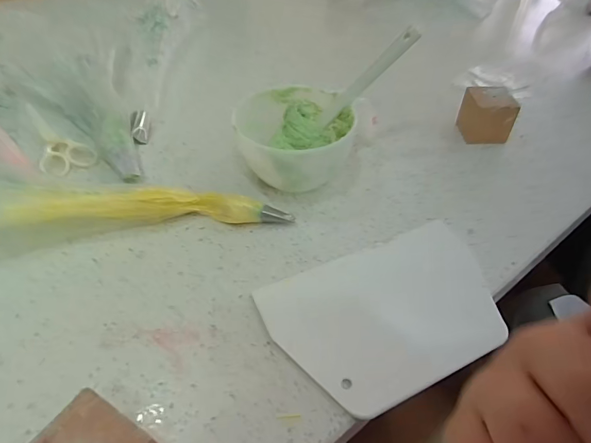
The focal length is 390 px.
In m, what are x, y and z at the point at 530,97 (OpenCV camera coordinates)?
(0.370, -0.195, 0.581)

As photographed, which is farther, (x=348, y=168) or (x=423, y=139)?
(x=423, y=139)

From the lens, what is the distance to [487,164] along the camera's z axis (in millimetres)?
440

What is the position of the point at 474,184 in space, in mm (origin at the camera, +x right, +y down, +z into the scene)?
(198, -41, 414)

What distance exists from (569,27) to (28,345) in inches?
47.91

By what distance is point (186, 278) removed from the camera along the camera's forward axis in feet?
1.10

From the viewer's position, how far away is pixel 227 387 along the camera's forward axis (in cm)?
26.9

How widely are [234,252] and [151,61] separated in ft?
1.16

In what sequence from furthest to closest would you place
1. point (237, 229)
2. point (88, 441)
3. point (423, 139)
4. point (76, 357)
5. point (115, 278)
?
point (423, 139), point (237, 229), point (115, 278), point (76, 357), point (88, 441)

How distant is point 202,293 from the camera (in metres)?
0.32

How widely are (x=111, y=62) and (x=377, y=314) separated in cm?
49.4

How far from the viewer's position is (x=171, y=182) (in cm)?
42.3

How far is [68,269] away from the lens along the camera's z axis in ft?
1.14

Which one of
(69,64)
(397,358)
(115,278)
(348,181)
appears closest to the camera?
(397,358)

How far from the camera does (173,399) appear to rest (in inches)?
10.45

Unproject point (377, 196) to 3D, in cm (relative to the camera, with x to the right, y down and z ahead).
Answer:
(8.7, -2.6, 40.0)

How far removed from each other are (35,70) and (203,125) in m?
0.23

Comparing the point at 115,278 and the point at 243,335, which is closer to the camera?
the point at 243,335

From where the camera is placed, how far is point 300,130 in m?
0.40

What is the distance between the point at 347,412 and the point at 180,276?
174mm

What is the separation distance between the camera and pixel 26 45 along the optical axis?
544mm

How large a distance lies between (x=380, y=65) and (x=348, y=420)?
0.33 m

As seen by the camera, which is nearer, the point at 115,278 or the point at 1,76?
the point at 115,278
